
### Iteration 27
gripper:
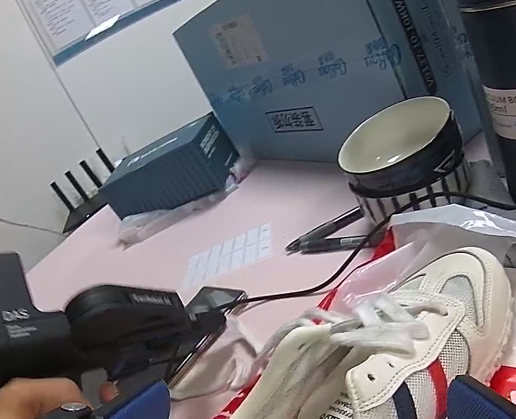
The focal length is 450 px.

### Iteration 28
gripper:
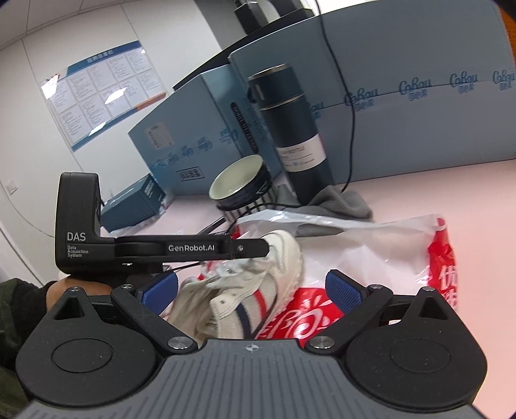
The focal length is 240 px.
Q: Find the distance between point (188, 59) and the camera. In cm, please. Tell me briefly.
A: Approximately 246.5 centimeters.
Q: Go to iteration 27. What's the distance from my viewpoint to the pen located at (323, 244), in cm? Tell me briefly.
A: Approximately 44.3 centimeters.
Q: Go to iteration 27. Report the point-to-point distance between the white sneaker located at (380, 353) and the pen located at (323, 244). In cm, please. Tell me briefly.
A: Somewhere around 24.3 centimeters.
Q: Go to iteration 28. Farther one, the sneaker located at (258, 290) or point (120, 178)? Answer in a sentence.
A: I think point (120, 178).
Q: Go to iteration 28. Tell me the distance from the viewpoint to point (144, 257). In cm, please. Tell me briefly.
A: Close to 15.5 centimeters.
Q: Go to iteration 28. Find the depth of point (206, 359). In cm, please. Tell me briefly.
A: 5.0 centimeters.
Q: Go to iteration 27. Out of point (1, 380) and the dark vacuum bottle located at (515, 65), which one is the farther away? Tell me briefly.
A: the dark vacuum bottle located at (515, 65)
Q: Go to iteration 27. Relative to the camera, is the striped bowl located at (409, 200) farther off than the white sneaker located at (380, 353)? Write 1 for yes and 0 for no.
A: 1
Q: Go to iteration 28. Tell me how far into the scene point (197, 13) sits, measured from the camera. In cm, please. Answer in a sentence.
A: Point (197, 13) sits about 247.4 centimeters away.
